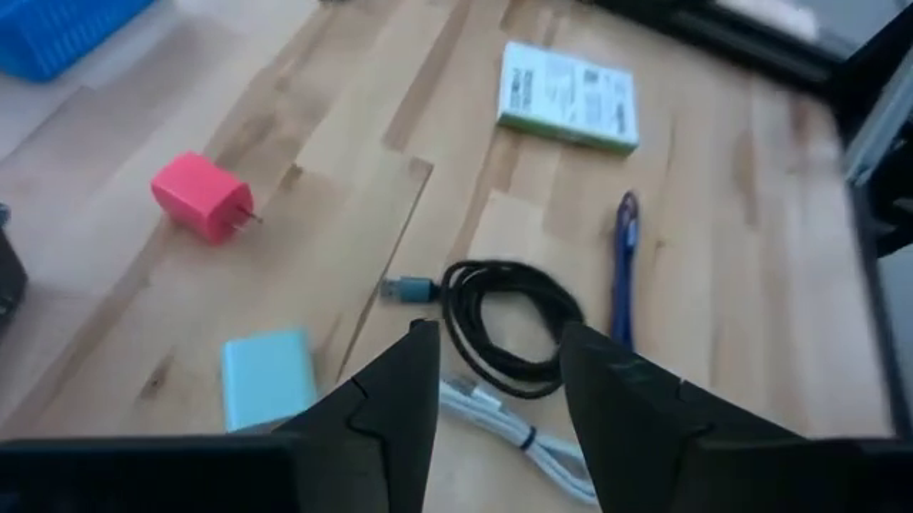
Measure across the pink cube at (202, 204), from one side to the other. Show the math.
Real size: about 3.9 cm
Edges: (187, 228), (224, 170)
Size in the image = sqrt((224 - 187)^2 + (228 - 170)^2) = 69 px
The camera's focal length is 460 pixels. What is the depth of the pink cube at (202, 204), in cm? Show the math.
Depth = focal length * real size / size in the image = 460 * 3.9 / 69 = 26.0 cm
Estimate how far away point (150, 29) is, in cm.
33.5
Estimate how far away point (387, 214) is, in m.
0.307
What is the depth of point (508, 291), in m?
0.299
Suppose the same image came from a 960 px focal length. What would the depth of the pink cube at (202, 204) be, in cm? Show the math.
Depth = focal length * real size / size in the image = 960 * 3.9 / 69 = 54.3 cm
